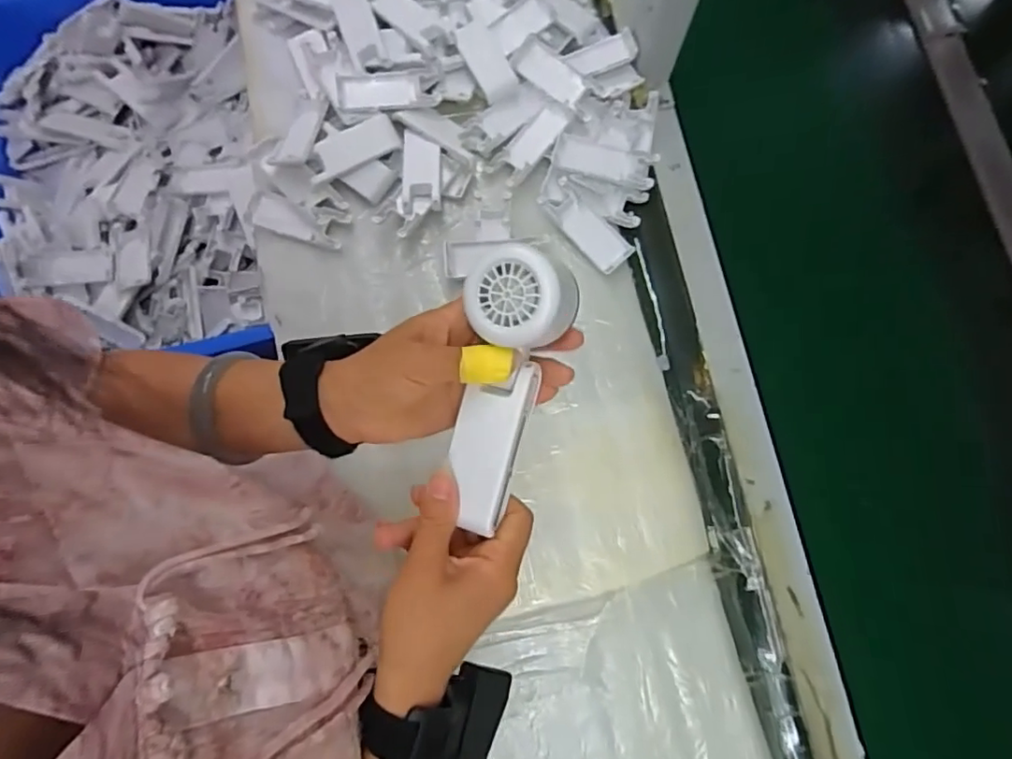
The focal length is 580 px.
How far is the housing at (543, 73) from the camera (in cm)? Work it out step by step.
Edge pixels: (518, 49), (580, 98)
Actual size ~ 8.4 cm
Size in the image = sqrt((580 - 518)**2 + (98 - 49)**2) = 79 px
Distance from the camera = focal length * actual size / size in the image = 580 * 8.4 / 79 = 61.7 cm
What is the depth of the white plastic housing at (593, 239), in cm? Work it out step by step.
Edge pixels: (546, 201), (613, 271)
Actual size ~ 9.8 cm
Size in the image = sqrt((613 - 546)**2 + (271 - 201)**2) = 97 px
Distance from the camera = focal length * actual size / size in the image = 580 * 9.8 / 97 = 58.6 cm
